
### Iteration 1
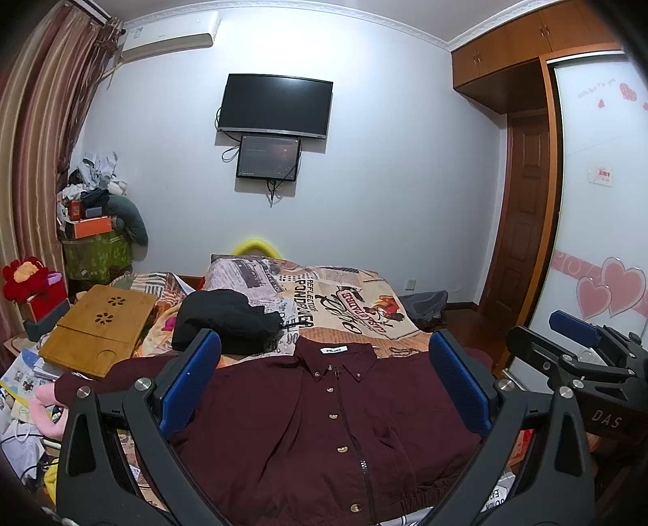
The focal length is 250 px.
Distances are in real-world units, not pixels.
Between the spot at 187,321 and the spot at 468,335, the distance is 1.97 m.
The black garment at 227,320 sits 0.51 m from the camera.
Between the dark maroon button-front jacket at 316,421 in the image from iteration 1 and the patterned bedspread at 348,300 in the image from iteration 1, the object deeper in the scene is the patterned bedspread.
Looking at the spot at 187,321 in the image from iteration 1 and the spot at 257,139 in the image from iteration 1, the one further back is the spot at 257,139 in the image from iteration 1.

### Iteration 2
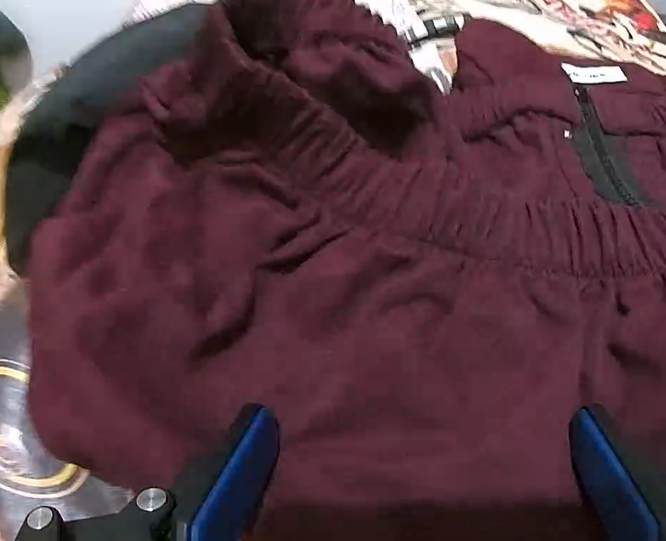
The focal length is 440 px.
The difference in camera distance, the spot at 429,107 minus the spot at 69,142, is -0.04 m.
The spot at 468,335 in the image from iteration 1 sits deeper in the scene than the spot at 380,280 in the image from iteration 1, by 0.60 m.
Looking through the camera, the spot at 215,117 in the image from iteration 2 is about 0.15 m away.

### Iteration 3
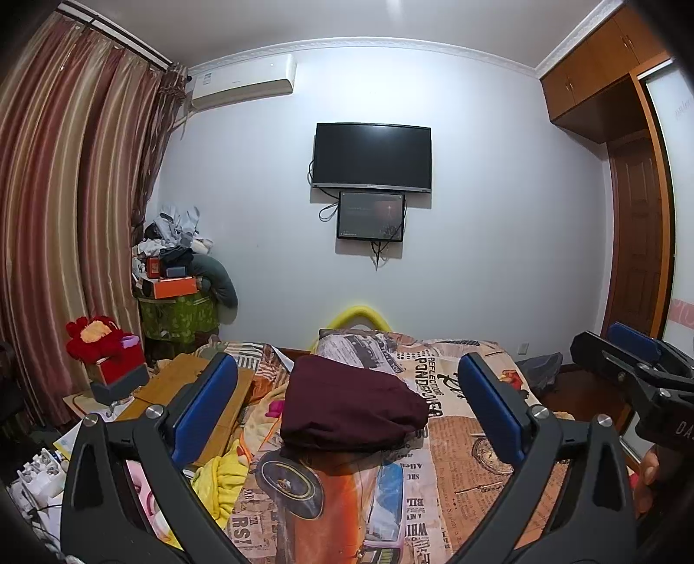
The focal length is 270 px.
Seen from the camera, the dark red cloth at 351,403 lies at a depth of 0.45 m.
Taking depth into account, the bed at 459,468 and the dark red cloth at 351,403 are 0.25 m apart.
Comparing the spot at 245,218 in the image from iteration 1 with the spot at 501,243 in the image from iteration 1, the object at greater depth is the spot at 501,243 in the image from iteration 1.
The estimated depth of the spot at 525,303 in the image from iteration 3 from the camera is 1.60 m.
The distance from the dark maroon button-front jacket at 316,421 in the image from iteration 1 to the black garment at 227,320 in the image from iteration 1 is 0.30 m.
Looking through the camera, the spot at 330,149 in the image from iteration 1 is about 1.59 m away.
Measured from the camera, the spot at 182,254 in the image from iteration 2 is 0.14 m away.
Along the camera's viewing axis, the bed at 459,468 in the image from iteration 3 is 0.38 m out.
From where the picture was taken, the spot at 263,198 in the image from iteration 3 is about 1.65 m away.
